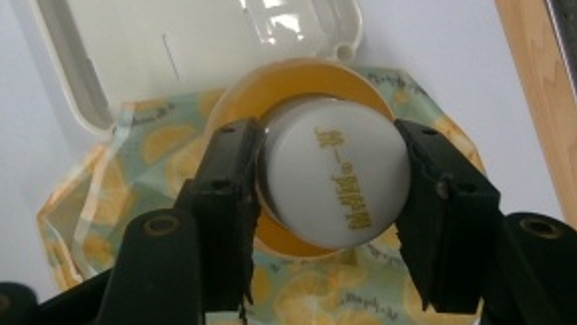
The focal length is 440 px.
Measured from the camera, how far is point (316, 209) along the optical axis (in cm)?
9.0

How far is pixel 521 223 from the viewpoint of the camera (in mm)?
73

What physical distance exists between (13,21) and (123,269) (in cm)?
29.6

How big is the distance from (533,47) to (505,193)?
0.483ft

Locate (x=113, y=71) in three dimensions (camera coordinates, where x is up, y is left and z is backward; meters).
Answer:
(0.064, 0.123, -0.301)

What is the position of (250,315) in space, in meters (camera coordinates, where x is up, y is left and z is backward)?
(-0.091, 0.023, -0.266)

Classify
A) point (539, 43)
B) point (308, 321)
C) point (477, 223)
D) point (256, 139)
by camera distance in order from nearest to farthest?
point (477, 223)
point (256, 139)
point (308, 321)
point (539, 43)

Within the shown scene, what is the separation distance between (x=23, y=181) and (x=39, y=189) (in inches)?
0.45

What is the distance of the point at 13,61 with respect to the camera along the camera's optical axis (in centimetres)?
28.6

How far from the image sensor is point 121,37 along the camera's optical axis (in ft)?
0.98

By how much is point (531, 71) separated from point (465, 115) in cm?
10.1

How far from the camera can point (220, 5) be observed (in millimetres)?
316

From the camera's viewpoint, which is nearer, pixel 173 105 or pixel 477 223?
pixel 477 223

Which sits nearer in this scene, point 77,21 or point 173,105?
point 173,105

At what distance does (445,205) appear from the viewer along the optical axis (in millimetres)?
77

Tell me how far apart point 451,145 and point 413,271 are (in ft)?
0.09

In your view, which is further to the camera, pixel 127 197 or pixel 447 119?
pixel 447 119

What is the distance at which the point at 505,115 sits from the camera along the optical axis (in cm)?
38.9

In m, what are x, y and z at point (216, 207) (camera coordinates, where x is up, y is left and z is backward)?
(-0.008, 0.012, -0.076)

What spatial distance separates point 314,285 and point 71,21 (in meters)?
0.24

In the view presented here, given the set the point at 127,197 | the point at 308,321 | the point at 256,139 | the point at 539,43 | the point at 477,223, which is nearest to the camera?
the point at 477,223

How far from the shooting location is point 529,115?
1.298 ft

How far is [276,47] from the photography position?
0.33 metres
